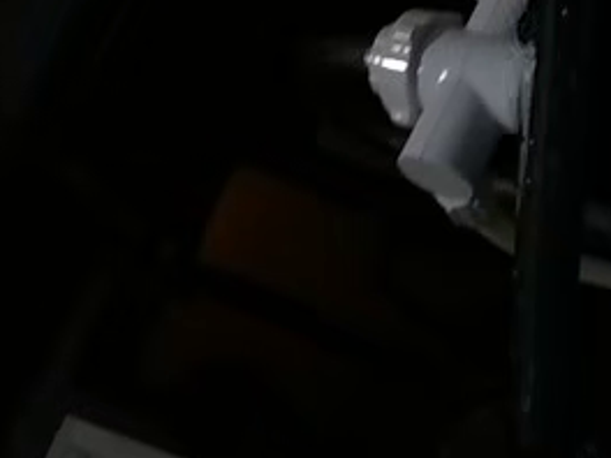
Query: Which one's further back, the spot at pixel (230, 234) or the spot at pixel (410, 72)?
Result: the spot at pixel (230, 234)
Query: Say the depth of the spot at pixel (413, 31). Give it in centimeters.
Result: 30.6 centimetres
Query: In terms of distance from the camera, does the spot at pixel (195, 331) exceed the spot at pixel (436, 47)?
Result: yes
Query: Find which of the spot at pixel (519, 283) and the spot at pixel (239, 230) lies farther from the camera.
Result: the spot at pixel (239, 230)
